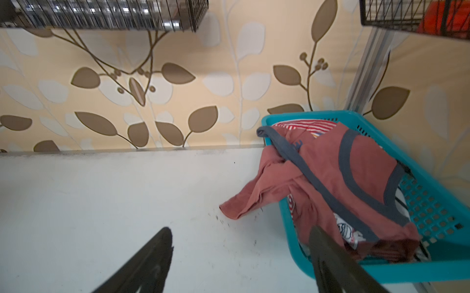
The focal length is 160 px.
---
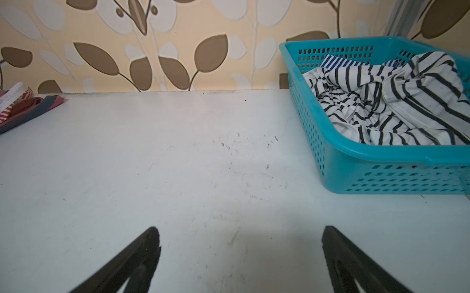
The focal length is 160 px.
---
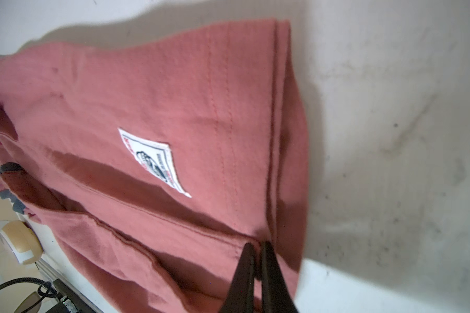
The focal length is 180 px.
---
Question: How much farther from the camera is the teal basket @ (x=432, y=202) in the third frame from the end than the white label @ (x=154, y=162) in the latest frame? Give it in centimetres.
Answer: 15.5 cm.

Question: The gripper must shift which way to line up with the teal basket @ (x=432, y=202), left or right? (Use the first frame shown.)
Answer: Right.

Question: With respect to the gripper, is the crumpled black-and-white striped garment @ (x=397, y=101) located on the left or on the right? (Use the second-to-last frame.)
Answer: Right.

